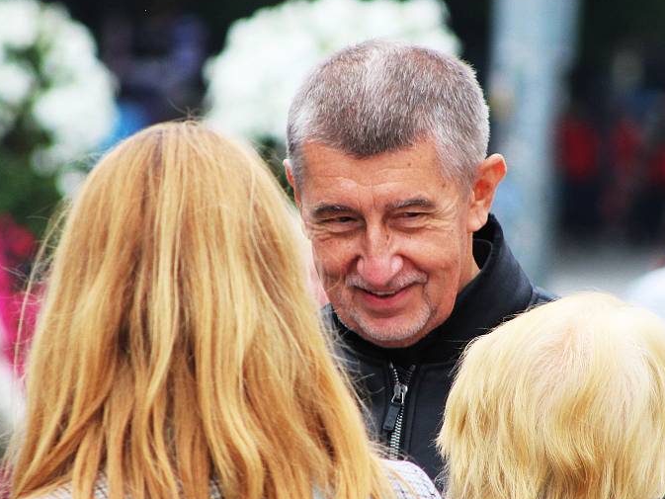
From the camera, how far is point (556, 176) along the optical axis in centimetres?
3732

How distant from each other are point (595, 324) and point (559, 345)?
87 mm

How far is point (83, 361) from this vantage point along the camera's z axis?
3.72m

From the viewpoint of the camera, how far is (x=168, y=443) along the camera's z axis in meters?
3.69

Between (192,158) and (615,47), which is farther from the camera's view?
(615,47)

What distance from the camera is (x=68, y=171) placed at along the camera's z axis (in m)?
13.7

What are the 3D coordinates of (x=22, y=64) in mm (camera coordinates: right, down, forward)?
(-1484, -884, 13904)

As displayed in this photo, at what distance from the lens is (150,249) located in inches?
149

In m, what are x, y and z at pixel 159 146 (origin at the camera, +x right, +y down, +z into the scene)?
(-0.23, -0.14, 3.93)

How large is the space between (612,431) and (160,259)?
100 centimetres

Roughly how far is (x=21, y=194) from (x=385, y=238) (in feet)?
27.0

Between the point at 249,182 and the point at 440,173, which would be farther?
the point at 440,173

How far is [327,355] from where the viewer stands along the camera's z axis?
402cm

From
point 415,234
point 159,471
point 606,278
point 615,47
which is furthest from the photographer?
point 615,47

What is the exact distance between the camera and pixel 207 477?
366 centimetres

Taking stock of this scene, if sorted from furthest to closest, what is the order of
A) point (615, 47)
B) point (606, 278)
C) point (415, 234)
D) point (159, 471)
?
point (615, 47), point (606, 278), point (415, 234), point (159, 471)

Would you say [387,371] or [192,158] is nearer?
[192,158]

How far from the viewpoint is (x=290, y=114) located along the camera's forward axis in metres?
5.54

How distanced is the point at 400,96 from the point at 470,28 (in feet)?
94.6

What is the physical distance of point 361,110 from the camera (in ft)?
17.2

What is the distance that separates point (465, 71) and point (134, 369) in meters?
1.90

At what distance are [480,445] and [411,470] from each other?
0.57 meters

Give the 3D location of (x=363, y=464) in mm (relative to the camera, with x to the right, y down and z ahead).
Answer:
(41, 286, 3849)
